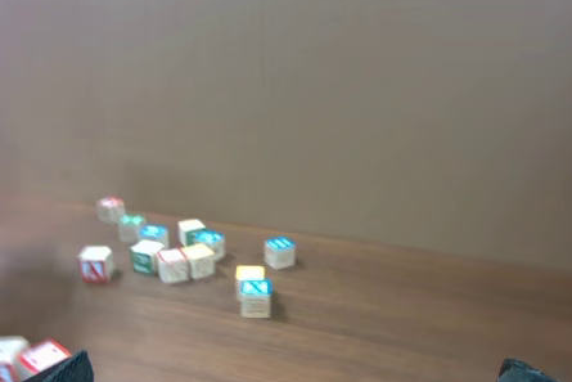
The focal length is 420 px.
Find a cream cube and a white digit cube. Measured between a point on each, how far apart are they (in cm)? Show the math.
Cream cube: at (199, 254), depth ≈ 51.4 cm
White digit cube: at (111, 205), depth ≈ 65.1 cm
Offset in the image plane ≈ 18.3 cm
Depth offset = 65.1 - 51.4 = 13.7 cm
Distance = √(offset in the image plane² + depth offset²) = √(18.3² + 13.7²) = 22.9 cm
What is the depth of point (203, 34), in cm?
58.5
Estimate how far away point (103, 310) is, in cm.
44.4
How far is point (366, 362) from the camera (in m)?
0.39
